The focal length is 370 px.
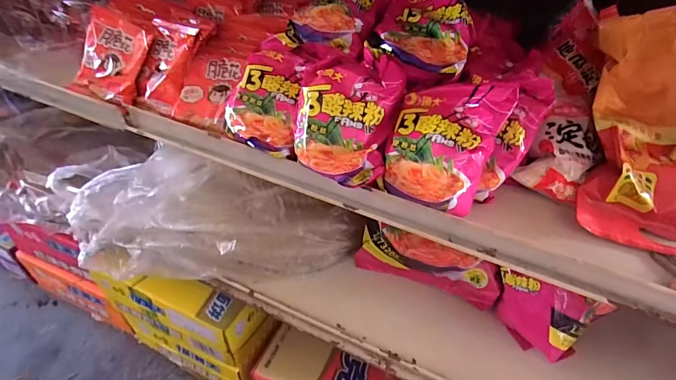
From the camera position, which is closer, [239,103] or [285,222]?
[239,103]

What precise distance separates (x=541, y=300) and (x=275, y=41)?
1.542ft

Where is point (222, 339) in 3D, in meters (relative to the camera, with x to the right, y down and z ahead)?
(-0.198, 0.261, 0.668)

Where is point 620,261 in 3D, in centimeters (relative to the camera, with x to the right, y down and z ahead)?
(28.8, 7.3, 35.9)

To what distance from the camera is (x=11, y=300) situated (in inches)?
45.36

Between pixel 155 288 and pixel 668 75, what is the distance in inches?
32.30

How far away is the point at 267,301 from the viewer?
1.816 ft

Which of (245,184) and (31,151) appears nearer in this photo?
(245,184)

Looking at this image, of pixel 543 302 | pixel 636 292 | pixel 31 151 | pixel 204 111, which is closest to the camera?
pixel 636 292

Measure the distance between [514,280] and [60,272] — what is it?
0.96 m

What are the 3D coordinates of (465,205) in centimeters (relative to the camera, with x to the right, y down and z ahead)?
(13.7, 1.7, 39.0)

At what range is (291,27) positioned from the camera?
0.48m

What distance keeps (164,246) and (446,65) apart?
1.526 feet

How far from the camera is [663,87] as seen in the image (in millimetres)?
397

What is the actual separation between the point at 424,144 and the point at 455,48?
12.0cm

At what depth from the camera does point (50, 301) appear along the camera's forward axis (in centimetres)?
115.5

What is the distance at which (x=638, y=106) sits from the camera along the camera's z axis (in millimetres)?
413

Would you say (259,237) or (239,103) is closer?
(239,103)

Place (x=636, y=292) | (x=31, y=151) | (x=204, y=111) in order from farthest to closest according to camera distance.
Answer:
(x=31, y=151) → (x=204, y=111) → (x=636, y=292)

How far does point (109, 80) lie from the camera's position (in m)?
0.57

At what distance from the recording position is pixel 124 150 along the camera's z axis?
759mm

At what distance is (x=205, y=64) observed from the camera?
1.787 ft

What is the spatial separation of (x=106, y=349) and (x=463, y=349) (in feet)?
3.27
